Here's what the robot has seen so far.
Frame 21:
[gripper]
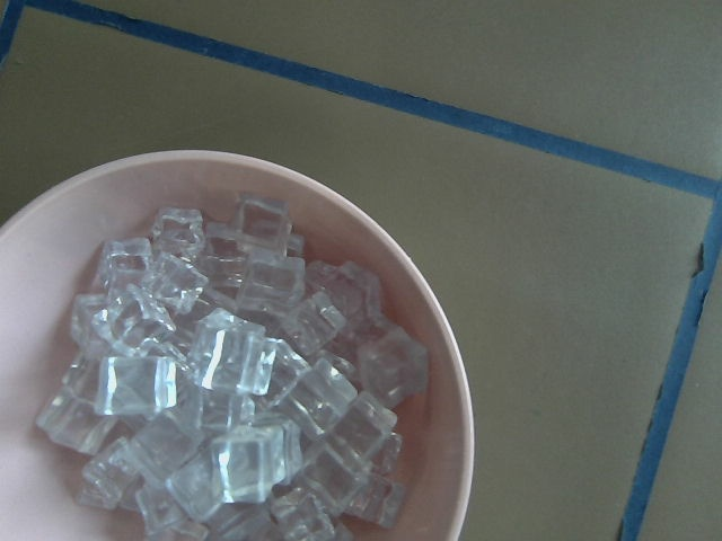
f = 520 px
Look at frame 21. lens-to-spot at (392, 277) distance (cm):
20.5
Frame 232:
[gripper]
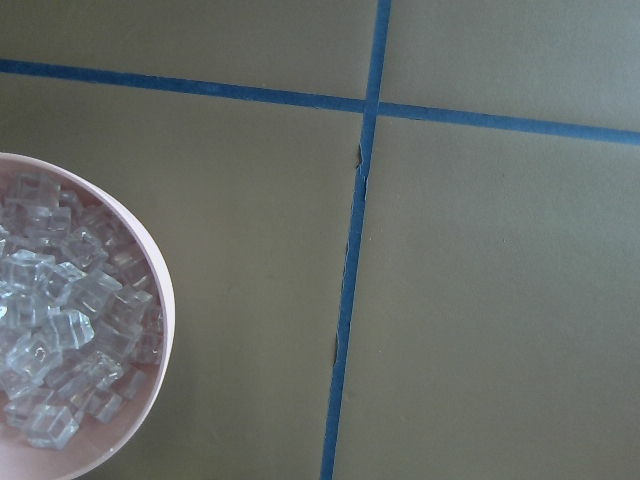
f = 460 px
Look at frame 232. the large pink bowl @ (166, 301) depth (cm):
27.5
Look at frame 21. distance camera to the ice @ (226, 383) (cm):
22.4
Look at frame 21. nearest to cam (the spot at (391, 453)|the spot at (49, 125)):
spot at (391, 453)
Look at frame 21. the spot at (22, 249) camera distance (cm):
20.2
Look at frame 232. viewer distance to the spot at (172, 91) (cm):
35.2
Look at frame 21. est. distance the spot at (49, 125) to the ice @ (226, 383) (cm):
18.8
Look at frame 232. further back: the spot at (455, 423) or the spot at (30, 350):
spot at (455, 423)
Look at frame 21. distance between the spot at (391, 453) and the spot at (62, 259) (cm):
16.4
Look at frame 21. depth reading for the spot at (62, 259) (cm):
22.3
